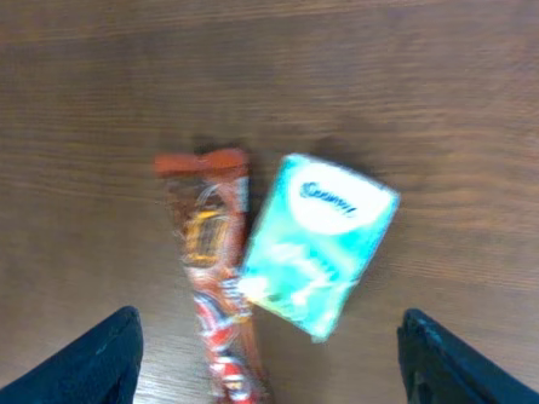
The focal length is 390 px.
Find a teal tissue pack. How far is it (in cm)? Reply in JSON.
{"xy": [328, 208], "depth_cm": 17.7}
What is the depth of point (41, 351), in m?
0.278
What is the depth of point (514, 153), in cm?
17.8
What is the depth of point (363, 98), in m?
0.200
